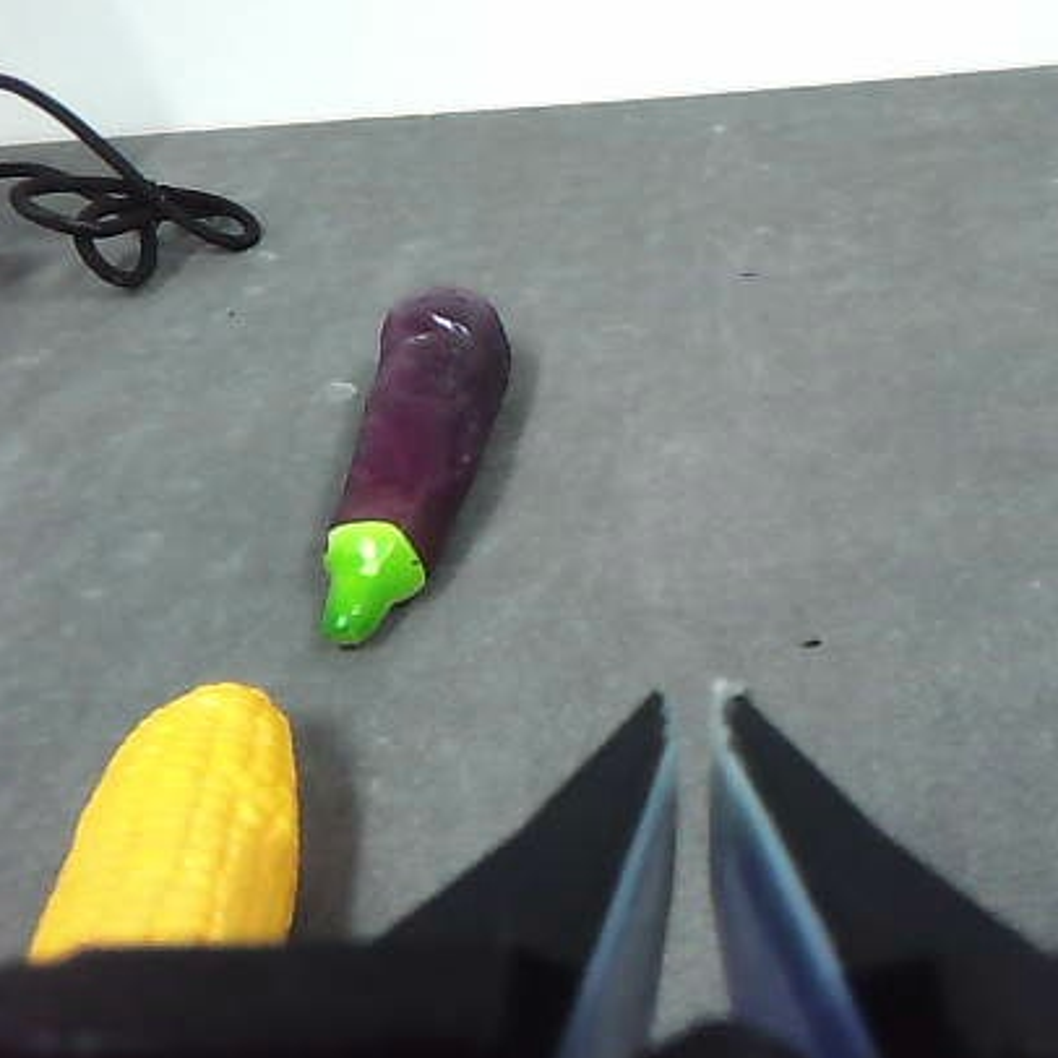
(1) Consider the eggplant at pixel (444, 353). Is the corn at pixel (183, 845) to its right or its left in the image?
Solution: left
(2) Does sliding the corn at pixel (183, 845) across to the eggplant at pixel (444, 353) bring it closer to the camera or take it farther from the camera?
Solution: farther
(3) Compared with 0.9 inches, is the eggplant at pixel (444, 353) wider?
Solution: yes
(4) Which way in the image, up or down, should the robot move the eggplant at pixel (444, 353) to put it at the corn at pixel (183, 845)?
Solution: down
